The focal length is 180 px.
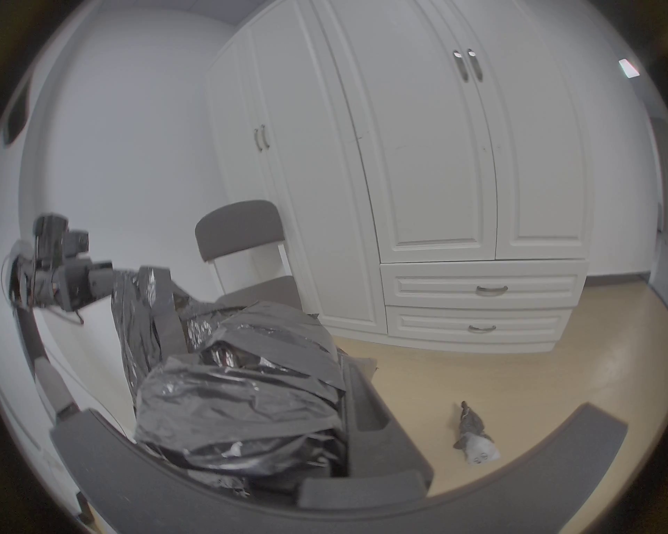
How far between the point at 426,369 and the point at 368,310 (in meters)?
0.360

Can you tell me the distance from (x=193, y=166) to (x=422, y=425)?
5.099 feet

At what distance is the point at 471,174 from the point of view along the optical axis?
0.404 m

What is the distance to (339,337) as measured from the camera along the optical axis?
3.183ft

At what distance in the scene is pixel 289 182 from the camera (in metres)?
0.690

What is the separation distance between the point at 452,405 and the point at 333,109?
1.108 metres

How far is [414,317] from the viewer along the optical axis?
0.691 metres

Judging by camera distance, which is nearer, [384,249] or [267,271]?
[384,249]

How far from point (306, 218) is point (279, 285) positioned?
298mm

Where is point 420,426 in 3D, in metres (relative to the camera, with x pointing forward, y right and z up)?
(0.446, 0.288, -0.532)

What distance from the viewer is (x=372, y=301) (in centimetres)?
75.7

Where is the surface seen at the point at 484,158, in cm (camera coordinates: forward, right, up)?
(36.6, 42.3, 30.7)

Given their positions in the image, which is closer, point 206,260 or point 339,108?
point 339,108

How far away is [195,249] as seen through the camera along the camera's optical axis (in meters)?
0.877

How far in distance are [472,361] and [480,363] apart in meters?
0.037

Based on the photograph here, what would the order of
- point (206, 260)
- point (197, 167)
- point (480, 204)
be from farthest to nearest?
point (197, 167) > point (206, 260) > point (480, 204)

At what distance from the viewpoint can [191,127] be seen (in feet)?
2.206

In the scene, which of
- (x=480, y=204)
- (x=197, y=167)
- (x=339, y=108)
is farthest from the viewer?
(x=197, y=167)

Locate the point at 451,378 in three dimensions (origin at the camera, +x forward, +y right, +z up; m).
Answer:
(0.572, 0.468, -0.440)

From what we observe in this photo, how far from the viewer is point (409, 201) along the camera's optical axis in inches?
20.70

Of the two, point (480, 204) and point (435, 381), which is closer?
point (480, 204)

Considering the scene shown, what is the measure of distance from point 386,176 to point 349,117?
0.232m

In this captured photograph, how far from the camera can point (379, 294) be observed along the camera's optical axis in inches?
28.59
